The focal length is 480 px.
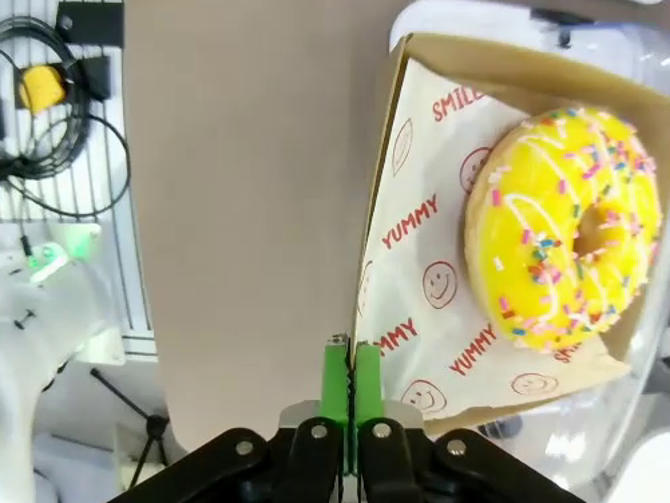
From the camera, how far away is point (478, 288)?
0.525ft

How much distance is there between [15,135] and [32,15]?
17.4 cm

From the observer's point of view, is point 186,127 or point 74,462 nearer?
point 186,127

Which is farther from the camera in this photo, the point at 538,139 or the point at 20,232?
the point at 20,232

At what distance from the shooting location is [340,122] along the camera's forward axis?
44.5 cm

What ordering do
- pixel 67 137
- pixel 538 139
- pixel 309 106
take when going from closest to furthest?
pixel 538 139 → pixel 309 106 → pixel 67 137

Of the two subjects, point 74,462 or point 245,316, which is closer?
point 245,316

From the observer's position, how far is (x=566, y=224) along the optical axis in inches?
5.54

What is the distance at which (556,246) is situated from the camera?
0.464 feet

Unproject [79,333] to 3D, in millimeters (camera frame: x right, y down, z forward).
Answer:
(-359, 115, 610)

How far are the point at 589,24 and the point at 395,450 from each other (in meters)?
0.404

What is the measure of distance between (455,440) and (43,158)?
674mm

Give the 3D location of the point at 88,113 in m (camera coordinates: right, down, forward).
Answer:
(-0.325, -0.184, 0.567)

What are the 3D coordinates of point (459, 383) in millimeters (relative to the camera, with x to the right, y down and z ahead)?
(47, 50, 175)

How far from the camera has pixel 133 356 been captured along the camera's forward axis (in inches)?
28.41

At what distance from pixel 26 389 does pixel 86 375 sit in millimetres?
1407

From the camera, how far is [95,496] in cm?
156.2

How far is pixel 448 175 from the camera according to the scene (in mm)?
162

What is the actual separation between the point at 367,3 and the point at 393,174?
32.0 centimetres

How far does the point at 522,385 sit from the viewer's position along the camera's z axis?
0.180 m

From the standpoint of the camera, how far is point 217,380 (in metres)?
0.558

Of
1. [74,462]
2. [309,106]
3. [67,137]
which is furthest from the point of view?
[74,462]

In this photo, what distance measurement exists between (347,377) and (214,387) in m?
0.473
